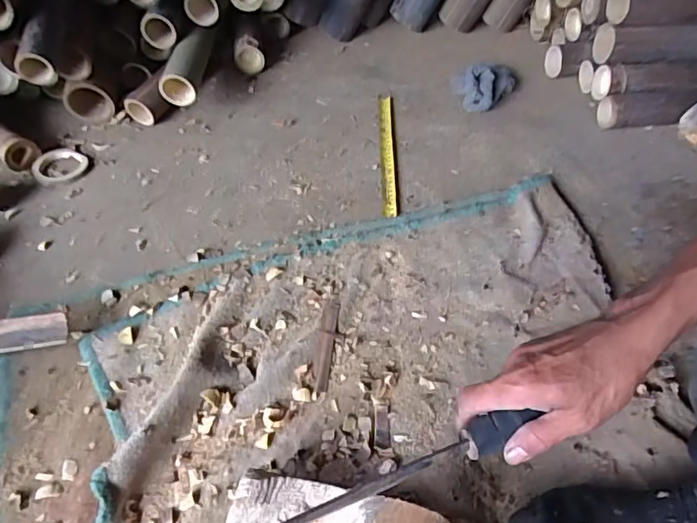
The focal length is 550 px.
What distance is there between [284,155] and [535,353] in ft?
1.851

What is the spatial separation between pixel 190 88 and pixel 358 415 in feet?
1.855

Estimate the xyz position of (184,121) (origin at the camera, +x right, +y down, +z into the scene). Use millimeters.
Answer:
(-267, -229, 931)

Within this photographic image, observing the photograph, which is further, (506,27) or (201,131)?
(506,27)

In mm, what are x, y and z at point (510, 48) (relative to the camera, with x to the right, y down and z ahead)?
(316, -414, 1083)

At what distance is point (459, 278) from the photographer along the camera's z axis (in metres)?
0.716

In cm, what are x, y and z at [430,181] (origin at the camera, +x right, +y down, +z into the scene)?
(12.6, -12.2, 84.7)

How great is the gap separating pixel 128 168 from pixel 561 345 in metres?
0.688

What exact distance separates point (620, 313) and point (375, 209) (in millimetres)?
441

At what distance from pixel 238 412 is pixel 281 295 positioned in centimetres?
16.3

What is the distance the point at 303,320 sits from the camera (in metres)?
0.676

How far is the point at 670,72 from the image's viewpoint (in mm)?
908

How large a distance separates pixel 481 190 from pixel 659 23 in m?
0.405

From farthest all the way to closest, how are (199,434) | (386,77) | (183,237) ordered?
1. (386,77)
2. (183,237)
3. (199,434)

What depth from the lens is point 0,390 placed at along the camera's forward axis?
1.995 feet

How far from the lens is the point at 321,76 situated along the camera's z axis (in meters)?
1.016

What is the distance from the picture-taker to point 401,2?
3.572ft

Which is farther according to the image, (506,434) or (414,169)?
(414,169)

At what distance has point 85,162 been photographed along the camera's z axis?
863 mm

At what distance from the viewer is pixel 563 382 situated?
0.394 m

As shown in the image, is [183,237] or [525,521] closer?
[525,521]

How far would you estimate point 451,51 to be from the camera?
3.427ft

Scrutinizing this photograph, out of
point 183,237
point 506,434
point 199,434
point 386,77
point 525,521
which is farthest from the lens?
point 386,77
